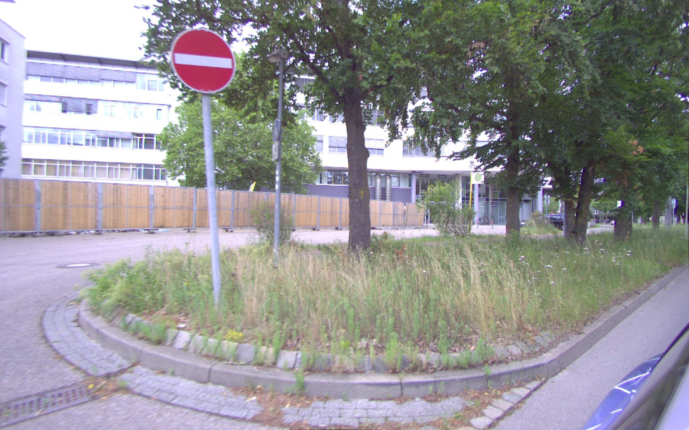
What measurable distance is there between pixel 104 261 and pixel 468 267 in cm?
825

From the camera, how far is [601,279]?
626 centimetres

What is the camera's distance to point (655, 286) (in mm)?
6910

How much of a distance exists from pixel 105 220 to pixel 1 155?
373 inches

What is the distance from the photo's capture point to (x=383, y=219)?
90.5 ft

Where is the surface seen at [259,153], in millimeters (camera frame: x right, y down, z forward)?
(-5922, -4057, 26112)

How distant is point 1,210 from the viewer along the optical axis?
43.3ft

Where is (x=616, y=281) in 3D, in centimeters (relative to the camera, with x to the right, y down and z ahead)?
(484, 119, 624)

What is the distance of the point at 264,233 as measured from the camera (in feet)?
36.6

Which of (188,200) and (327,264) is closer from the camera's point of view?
(327,264)

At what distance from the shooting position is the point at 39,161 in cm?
4029

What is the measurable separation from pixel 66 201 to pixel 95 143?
107 feet

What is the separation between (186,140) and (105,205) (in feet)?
42.6

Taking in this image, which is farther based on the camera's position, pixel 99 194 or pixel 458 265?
pixel 99 194

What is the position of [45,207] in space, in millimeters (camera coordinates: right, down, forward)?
(-11580, -128, 13981)

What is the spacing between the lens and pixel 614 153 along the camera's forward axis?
998 centimetres

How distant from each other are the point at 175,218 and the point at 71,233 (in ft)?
13.5

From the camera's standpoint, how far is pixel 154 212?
657 inches

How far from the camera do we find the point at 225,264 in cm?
514

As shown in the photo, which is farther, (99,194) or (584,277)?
(99,194)

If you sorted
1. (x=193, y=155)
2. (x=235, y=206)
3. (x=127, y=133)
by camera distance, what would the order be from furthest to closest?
(x=127, y=133)
(x=193, y=155)
(x=235, y=206)

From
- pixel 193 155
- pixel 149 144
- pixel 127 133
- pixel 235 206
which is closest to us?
pixel 235 206

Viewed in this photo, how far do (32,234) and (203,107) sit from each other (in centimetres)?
1522
